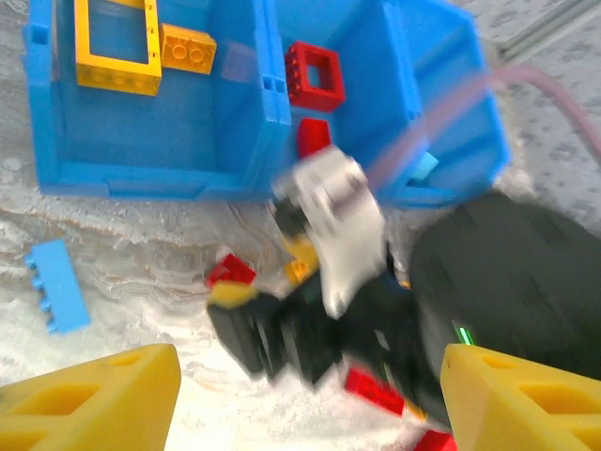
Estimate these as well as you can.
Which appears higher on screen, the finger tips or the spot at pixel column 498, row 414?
The finger tips.
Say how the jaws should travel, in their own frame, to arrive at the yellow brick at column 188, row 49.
Left 117 millimetres, then up 73 millimetres, then forward 318 millimetres.
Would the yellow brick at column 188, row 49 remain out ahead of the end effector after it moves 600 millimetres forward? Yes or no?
No.
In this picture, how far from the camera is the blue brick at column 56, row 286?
Approximately 247 millimetres.
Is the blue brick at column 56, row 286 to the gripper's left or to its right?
Left.
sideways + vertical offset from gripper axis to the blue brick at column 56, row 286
Left 171 millimetres, then down 71 millimetres.
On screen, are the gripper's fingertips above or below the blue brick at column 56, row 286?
Below.
